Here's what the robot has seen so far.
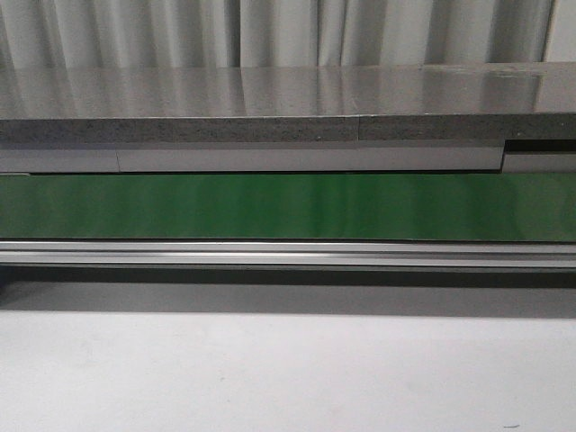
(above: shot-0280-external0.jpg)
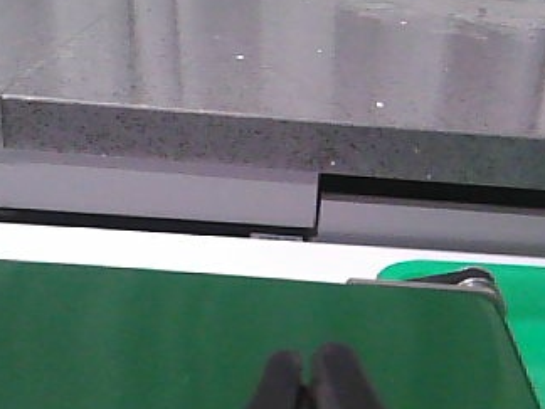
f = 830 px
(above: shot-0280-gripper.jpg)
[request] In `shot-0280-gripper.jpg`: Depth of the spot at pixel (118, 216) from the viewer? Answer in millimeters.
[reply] Around 621 millimetres.
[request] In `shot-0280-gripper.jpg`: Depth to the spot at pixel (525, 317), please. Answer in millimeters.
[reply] Around 520 millimetres.
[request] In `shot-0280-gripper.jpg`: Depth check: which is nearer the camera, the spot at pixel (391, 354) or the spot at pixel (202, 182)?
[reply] The spot at pixel (391, 354).
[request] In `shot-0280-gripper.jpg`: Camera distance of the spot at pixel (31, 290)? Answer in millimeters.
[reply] Around 387 millimetres.
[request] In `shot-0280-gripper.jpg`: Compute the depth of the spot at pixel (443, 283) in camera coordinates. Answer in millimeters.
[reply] Around 418 millimetres.
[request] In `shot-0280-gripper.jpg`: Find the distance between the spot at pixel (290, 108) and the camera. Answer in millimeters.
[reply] Around 604 millimetres.
